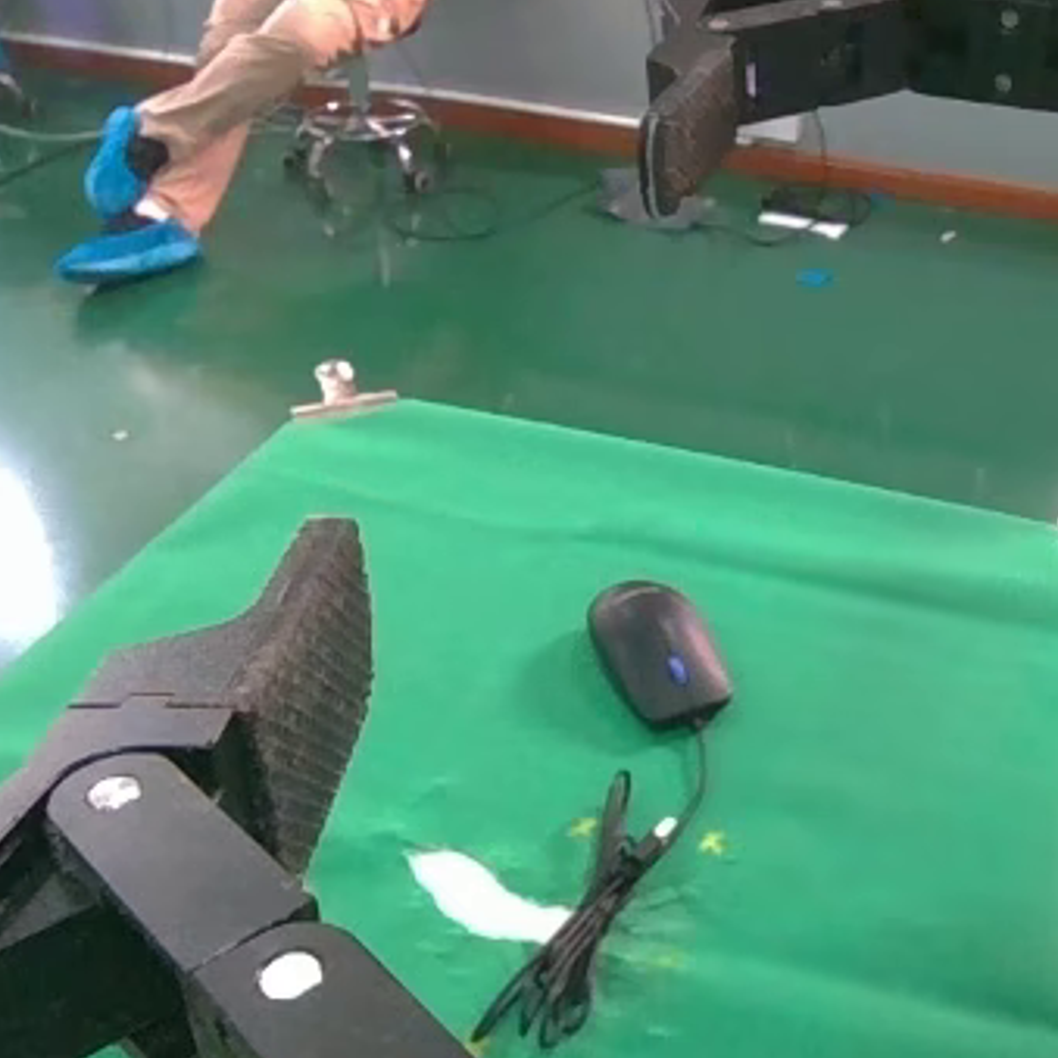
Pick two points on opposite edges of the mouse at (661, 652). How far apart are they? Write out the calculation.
Actual span ≈ 6.3 cm
Edges: (613, 682), (707, 625)
Span in the image = √((707 − 613)² + (682 − 625)²) = 110 px
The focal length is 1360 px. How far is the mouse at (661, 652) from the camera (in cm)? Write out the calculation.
Distance from the camera = focal length × actual span ÷ span in the image = 1360 × 6.3 ÷ 110 = 77.9 cm
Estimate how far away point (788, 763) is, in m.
0.719
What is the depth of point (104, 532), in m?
2.008
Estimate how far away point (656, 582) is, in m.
0.804
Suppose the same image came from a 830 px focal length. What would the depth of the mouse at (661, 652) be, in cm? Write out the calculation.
Distance from the camera = focal length × actual span ÷ span in the image = 830 × 6.3 ÷ 110 = 47.5 cm
